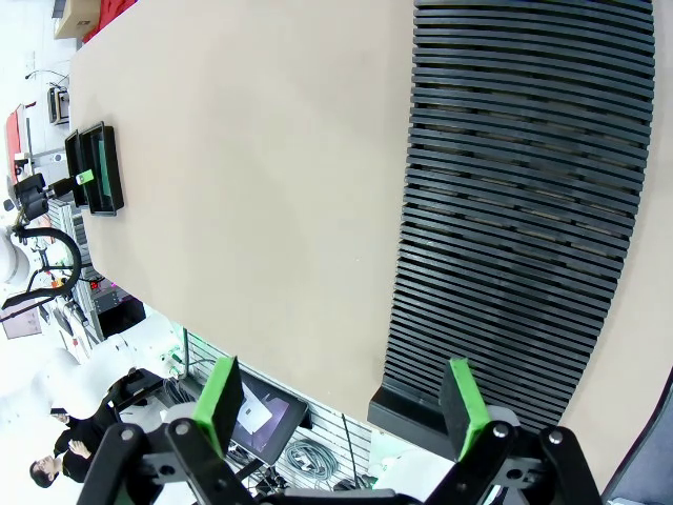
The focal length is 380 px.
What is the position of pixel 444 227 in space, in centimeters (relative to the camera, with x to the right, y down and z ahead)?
(8.4, -2.7, 28.4)

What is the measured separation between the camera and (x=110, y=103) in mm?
595

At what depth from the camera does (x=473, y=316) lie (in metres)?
0.291

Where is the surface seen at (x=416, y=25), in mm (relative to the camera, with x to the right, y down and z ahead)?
(61, -180, 242)

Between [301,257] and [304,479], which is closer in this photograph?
[301,257]

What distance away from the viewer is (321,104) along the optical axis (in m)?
0.340

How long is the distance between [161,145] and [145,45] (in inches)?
6.93

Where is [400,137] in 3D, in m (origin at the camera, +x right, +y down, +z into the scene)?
(0.054, -0.107, 0.305)

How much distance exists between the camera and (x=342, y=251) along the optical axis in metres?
0.382

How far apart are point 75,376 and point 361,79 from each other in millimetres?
909

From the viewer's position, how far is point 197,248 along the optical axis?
54.0cm

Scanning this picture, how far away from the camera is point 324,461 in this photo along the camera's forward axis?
761mm

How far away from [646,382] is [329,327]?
13.18 inches

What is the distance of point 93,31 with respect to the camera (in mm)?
2190

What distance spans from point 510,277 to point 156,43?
1.873ft

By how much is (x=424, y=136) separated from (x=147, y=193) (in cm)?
50.5

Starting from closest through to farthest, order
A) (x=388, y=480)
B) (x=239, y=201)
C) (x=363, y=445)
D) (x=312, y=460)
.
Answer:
(x=239, y=201), (x=388, y=480), (x=363, y=445), (x=312, y=460)

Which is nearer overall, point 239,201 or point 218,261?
point 239,201

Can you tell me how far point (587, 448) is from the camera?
0.272m

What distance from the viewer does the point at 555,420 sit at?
269 mm

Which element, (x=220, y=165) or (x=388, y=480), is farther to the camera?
(x=388, y=480)

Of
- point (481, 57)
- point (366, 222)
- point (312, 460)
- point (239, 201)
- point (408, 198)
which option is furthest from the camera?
point (312, 460)

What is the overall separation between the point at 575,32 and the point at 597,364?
254 millimetres
